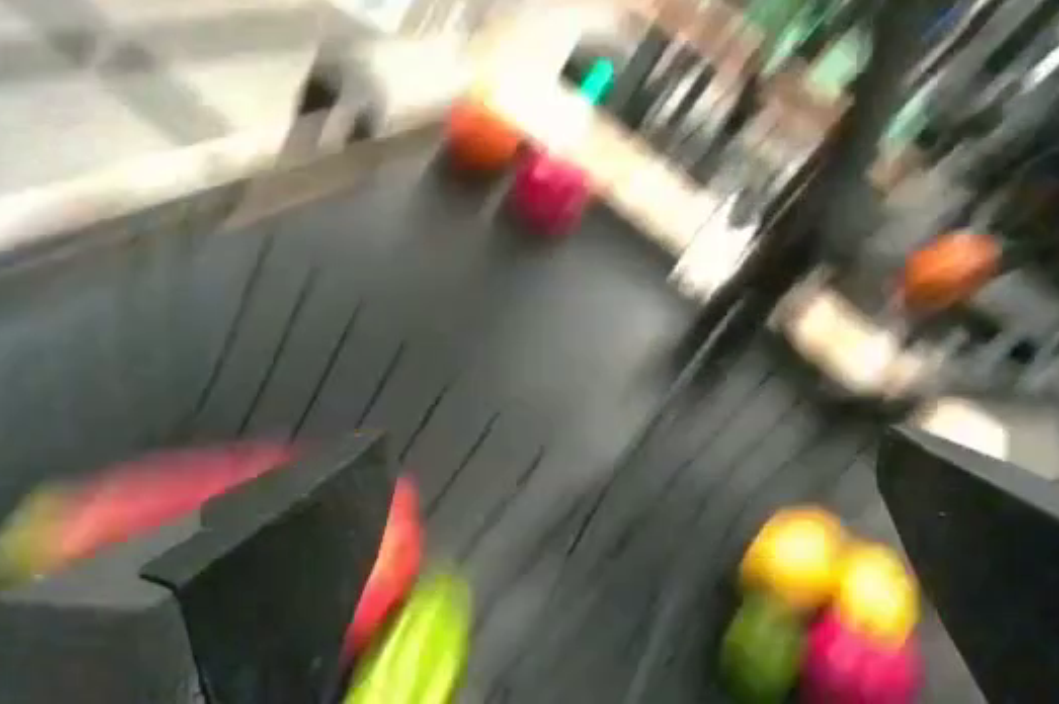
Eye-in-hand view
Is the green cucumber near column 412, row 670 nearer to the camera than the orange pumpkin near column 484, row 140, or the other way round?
the green cucumber

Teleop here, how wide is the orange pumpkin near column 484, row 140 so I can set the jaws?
7.2 cm

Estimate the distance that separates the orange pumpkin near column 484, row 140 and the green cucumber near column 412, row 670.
51.0 cm

